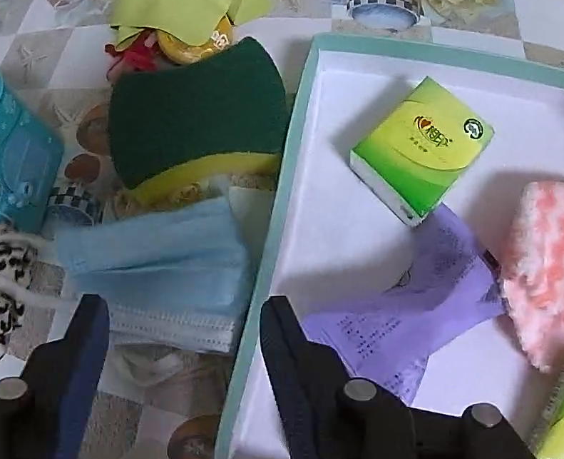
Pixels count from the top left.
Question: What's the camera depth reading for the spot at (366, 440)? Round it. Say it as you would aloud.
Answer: Seven centimetres

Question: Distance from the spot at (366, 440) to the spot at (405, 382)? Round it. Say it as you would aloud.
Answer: Eleven centimetres

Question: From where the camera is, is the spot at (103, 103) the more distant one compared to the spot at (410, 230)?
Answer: Yes

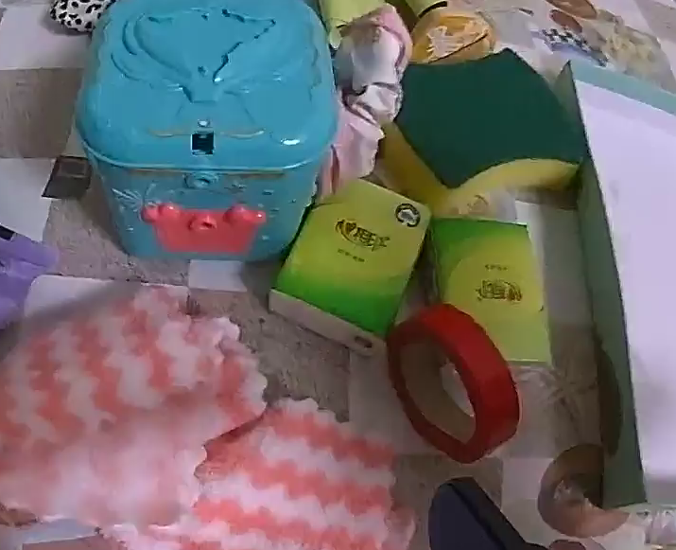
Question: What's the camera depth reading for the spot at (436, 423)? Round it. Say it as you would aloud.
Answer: Twenty-one centimetres

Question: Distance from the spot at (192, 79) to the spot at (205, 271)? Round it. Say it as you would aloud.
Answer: Nine centimetres

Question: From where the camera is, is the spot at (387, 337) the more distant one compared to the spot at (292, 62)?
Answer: Yes

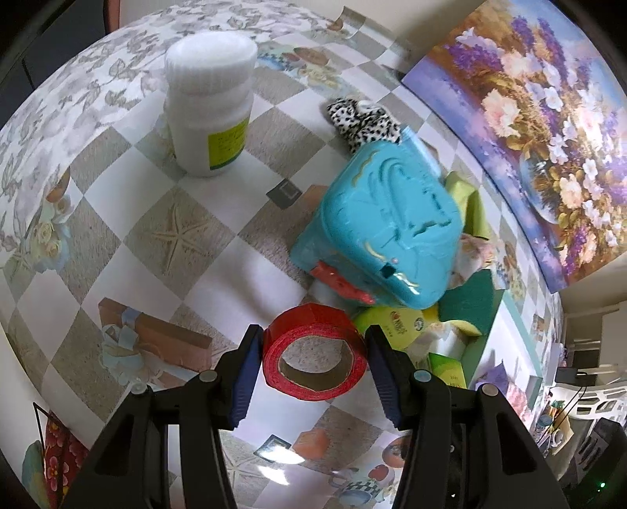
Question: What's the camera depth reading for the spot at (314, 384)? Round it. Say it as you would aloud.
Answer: Twelve centimetres

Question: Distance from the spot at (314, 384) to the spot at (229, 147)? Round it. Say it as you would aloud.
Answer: Sixteen centimetres

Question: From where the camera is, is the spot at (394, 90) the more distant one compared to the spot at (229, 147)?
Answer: Yes

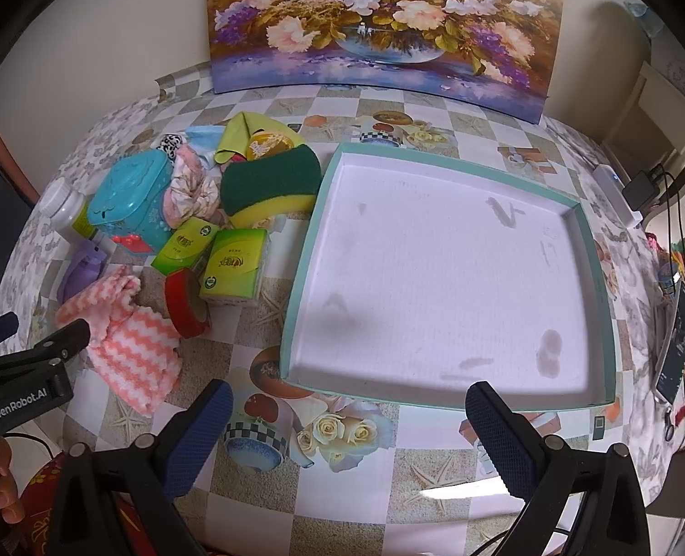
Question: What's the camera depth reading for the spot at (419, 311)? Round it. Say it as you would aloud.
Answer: Twenty-two centimetres

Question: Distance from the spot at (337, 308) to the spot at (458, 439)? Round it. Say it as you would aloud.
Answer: Fourteen centimetres

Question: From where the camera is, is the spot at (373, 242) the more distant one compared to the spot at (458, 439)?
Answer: Yes

